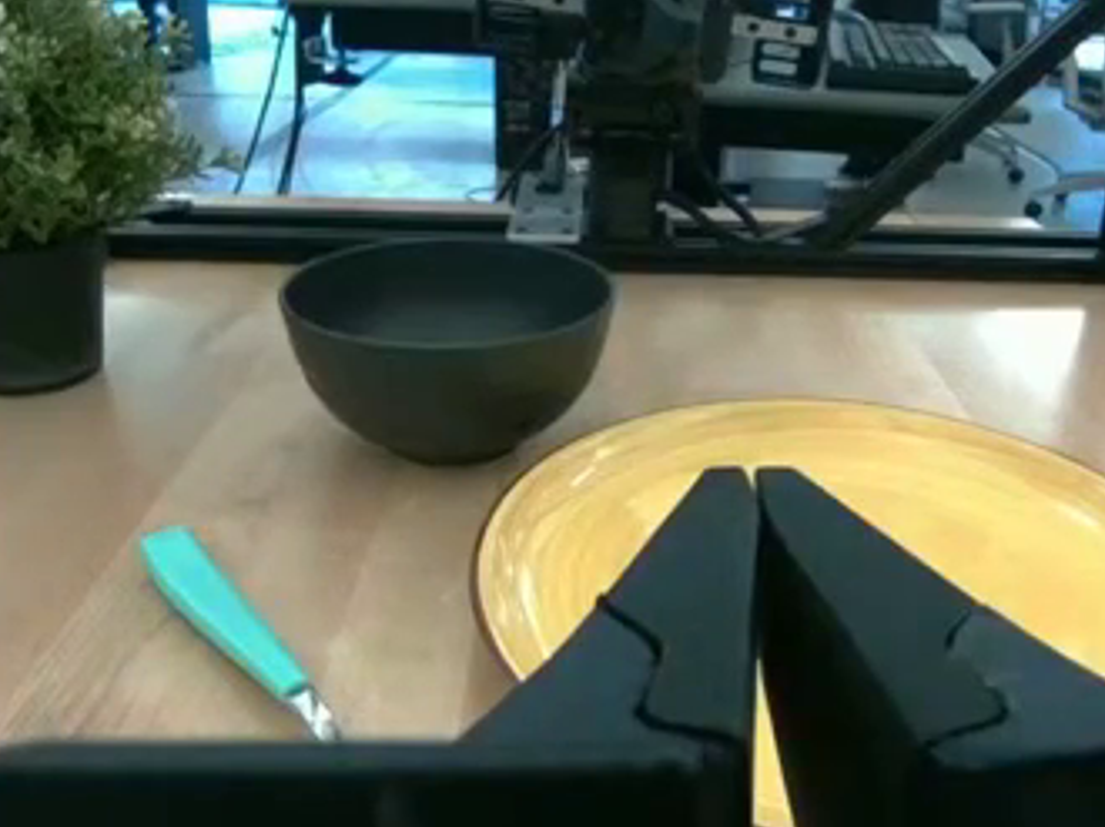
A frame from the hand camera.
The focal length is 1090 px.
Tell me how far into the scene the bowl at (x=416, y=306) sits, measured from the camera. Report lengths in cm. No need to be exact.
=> About 56 centimetres.
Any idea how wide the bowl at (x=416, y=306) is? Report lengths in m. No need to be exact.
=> About 0.13 metres.
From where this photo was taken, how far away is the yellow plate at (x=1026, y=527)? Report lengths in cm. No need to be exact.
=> About 44 centimetres.
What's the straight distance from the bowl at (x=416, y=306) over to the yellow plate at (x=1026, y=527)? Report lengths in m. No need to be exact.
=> About 0.31 metres.
